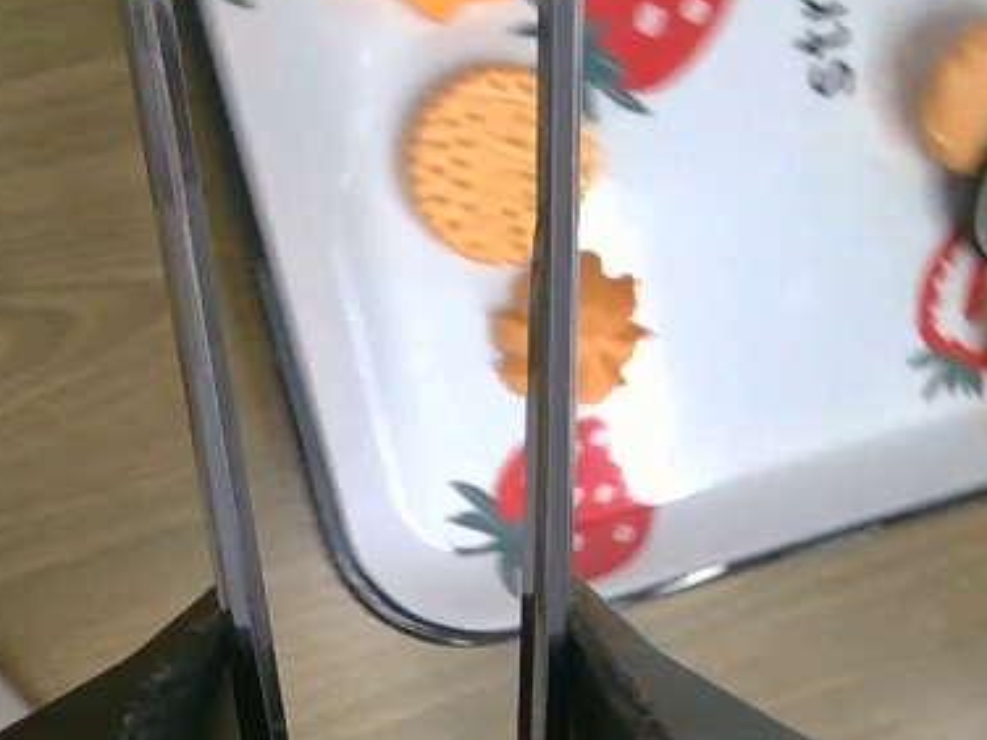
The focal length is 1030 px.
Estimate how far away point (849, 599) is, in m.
0.32
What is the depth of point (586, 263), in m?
0.27
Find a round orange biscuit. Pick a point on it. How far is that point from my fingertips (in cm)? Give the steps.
Where the fingertips would meet: pixel (397, 597), depth ≈ 14.9 cm
Round orange biscuit: pixel (468, 153), depth ≈ 25.1 cm
Forward = object depth - fingertip depth = 25.1 - 14.9 = 10.2 cm
Right of the fingertips ≈ 1.6 cm
Down from the fingertips ≈ -9.6 cm
Straight-line distance = sqrt(forward^2 + right^2 + down^2) = sqrt(10.2^2 + 1.6^2 + (-9.6)^2) = 14.1 cm
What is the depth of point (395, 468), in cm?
28.0
